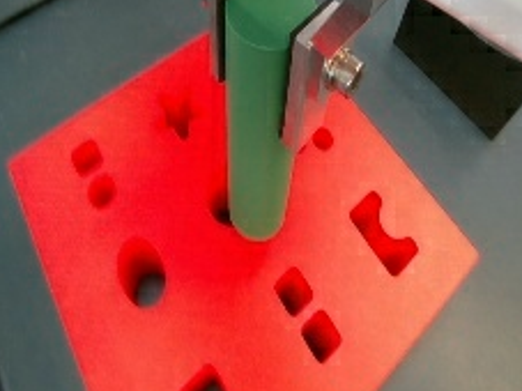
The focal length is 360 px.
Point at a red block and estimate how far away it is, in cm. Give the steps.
Pixel: (297, 330)
Edges: (80, 365), (395, 155)
Apparent size = sqrt((395 - 80)**2 + (365 - 155)**2) = 379 px
True size ~ 22.5 cm
Depth = focal length * true size / apparent size = 360 * 22.5 / 379 = 21.4 cm
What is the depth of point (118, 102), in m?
0.270
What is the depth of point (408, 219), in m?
0.237
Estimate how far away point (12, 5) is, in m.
0.361
